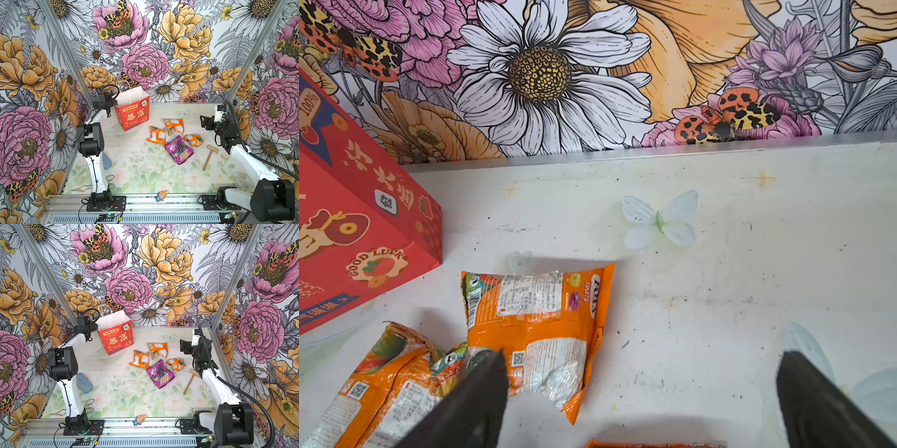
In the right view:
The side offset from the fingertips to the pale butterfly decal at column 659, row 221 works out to 2.6 cm to the right.
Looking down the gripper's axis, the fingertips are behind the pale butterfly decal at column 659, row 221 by 29.0 cm.
